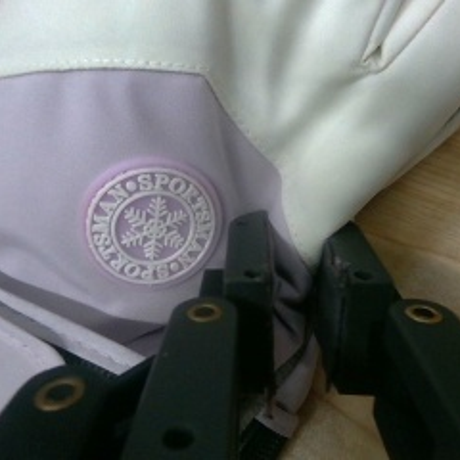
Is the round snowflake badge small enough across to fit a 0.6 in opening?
no
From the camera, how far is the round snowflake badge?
~3.6 in
